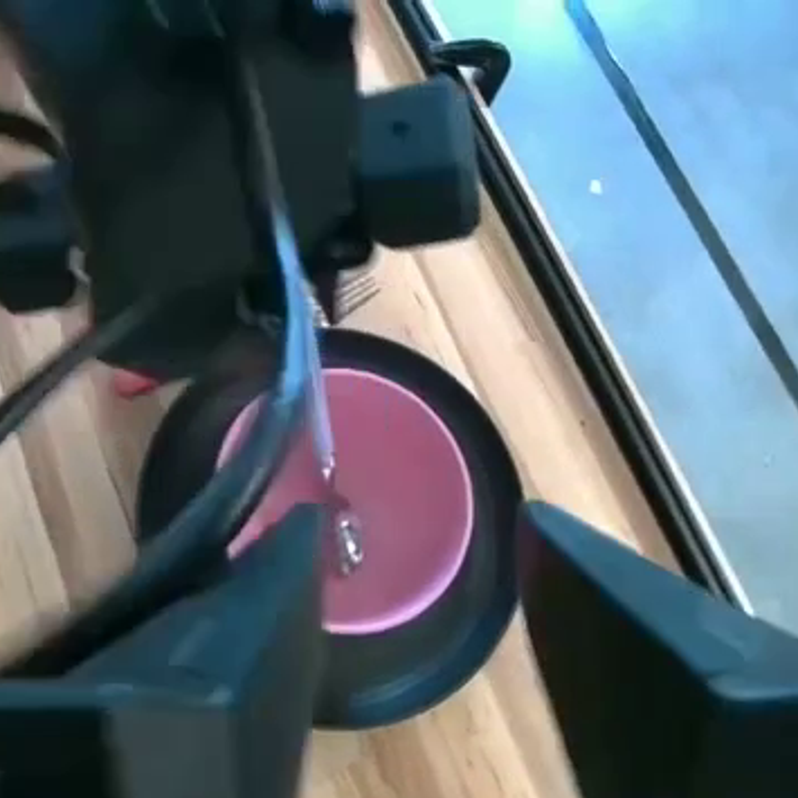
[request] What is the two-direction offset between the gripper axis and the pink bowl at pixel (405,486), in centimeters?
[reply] Right by 1.8 centimeters, down by 15.5 centimeters.
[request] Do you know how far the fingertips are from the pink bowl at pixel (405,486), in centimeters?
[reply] 35.7 centimeters.
